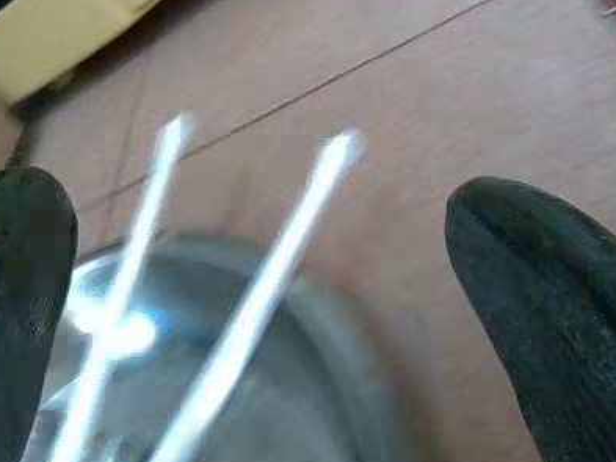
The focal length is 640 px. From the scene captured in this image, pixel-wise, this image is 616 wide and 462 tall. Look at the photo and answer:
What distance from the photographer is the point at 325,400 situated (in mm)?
140

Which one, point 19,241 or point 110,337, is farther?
point 110,337

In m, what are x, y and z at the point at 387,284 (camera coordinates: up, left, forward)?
(-0.013, -0.019, 0.154)

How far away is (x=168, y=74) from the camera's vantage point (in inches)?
11.08

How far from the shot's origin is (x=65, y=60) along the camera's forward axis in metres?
0.297

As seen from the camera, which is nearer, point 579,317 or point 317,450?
point 579,317

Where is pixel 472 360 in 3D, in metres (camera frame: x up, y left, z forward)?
(-0.026, -0.033, 0.133)

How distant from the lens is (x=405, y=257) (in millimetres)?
156

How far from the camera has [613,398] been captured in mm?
68

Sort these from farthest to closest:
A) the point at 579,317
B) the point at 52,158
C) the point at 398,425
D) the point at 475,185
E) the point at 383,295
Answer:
1. the point at 52,158
2. the point at 383,295
3. the point at 398,425
4. the point at 475,185
5. the point at 579,317

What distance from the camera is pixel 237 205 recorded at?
0.203 m

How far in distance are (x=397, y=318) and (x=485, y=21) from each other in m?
0.099

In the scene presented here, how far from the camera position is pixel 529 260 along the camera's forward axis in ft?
0.263

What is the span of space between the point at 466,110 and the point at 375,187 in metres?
0.032

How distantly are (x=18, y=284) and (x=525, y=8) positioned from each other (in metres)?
0.165

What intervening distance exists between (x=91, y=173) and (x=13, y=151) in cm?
6.7

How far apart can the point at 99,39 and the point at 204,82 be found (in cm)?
7.2

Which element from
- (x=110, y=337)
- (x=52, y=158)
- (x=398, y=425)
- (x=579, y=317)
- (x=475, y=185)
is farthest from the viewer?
(x=52, y=158)

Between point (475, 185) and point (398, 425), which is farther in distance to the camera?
point (398, 425)

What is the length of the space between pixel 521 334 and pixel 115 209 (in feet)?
0.623

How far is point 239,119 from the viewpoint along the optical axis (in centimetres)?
23.1

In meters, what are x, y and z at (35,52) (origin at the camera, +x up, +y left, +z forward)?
(0.089, 0.136, 0.293)

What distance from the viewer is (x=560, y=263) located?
76 millimetres
